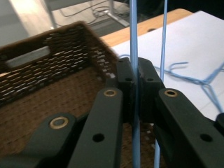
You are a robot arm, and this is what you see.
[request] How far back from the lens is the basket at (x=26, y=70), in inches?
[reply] 13.4in
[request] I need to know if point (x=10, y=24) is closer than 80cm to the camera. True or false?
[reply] false
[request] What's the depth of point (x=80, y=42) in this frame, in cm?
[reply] 36.9cm
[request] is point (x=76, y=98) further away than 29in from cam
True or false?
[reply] false
